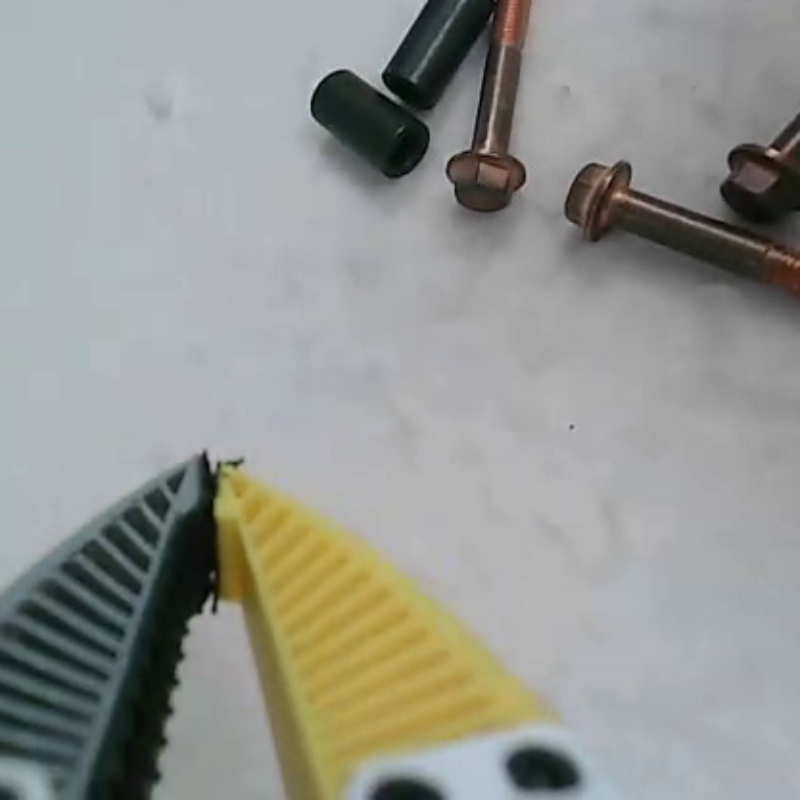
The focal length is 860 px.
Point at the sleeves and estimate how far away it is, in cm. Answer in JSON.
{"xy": [407, 71], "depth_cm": 25.6}
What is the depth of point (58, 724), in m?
0.083
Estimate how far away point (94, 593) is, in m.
0.101
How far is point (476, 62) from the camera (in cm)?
26.1
